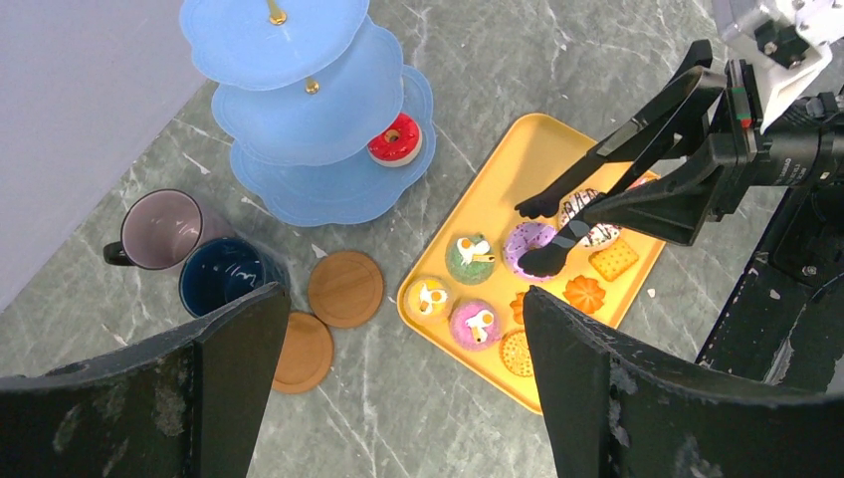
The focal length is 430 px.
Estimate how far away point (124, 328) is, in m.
0.511
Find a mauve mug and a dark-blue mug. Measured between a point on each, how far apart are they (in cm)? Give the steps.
Mauve mug: pixel (171, 223), depth ≈ 49.3 cm
Dark-blue mug: pixel (227, 269), depth ≈ 48.6 cm
Offset across the image ≈ 8.6 cm
Depth offset = 49.3 - 48.6 = 0.7 cm
Straight-line distance = √(offset across the image² + depth offset²) = √(8.6² + 0.7²) = 8.6 cm
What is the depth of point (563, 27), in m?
0.578
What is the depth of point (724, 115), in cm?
27.1
